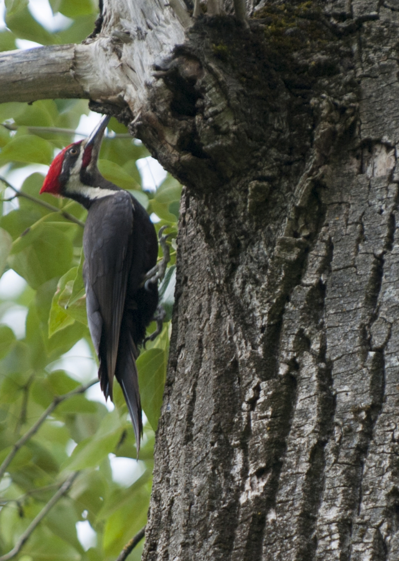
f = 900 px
* **object length the green leaf seen at column 152, row 382:** 3.9 in
